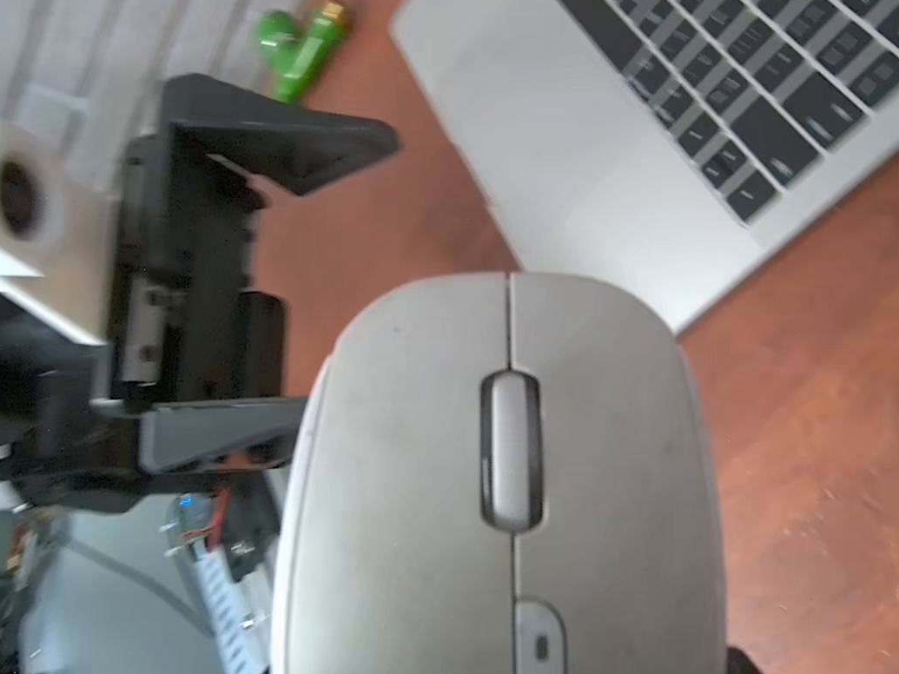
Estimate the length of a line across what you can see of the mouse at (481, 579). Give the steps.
Physical span ≈ 5.7 cm
Edge pixels: (276, 579), (723, 579)
Apparent span = 723 - 276 = 447 px
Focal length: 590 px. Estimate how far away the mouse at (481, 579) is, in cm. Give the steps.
Depth = focal length · physical span / apparent span = 590 · 5.7 / 447 = 7.5 cm
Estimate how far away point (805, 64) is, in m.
0.231
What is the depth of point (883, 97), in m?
0.213
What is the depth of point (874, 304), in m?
0.213
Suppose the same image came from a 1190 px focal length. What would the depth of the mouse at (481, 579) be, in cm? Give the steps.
Depth = focal length · physical span / apparent span = 1190 · 5.7 / 447 = 15.2 cm
